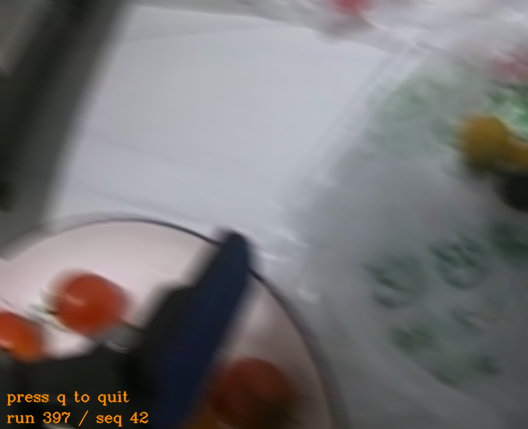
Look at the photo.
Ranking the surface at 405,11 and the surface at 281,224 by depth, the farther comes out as the surface at 405,11.
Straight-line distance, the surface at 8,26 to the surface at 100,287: 15 cm.
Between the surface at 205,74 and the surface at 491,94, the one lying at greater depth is the surface at 205,74.
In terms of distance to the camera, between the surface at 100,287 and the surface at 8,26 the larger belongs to the surface at 8,26.
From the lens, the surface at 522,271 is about 18 cm away.
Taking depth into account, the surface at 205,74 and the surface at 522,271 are 22 cm apart.
